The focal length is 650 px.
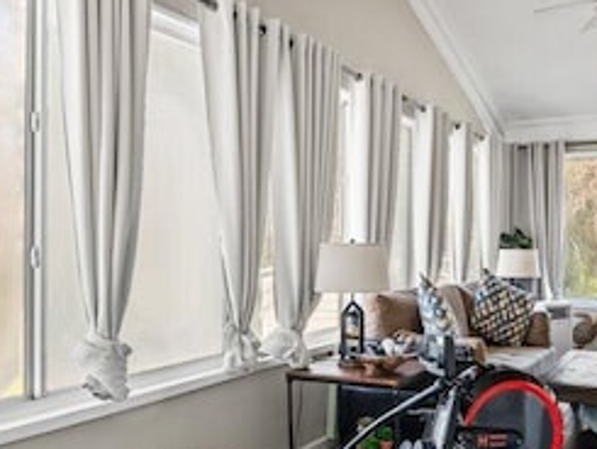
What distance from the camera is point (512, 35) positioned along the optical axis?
5.31 metres

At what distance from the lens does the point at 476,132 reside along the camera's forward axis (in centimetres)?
608

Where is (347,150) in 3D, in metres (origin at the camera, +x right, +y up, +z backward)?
(0.35, 0.48, -4.25)

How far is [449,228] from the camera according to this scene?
18.8 feet

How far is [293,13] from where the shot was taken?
3670 mm

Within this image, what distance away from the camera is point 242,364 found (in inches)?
120

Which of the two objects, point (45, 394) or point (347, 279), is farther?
point (347, 279)

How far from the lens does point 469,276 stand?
5893 millimetres

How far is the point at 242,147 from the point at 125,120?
64cm

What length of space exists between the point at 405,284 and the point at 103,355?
10.1 feet

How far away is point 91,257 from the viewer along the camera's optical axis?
239 centimetres

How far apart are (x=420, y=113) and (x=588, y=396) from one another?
264cm

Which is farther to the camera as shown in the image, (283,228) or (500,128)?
(500,128)

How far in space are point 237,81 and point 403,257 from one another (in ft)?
8.36

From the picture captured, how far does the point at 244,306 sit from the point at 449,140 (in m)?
3.08

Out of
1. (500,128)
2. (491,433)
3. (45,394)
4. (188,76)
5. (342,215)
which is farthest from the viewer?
(500,128)

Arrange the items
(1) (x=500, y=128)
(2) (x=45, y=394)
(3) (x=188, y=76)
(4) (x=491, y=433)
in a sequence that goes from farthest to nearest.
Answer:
(1) (x=500, y=128)
(3) (x=188, y=76)
(2) (x=45, y=394)
(4) (x=491, y=433)

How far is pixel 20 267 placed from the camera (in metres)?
2.43

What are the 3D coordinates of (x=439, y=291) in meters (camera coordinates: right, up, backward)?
(1.07, -0.50, -4.70)

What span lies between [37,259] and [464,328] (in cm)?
327

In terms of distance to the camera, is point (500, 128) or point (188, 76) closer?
point (188, 76)

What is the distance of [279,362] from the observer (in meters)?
3.31

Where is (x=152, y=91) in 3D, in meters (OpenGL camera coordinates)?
(-0.60, 0.57, -2.96)
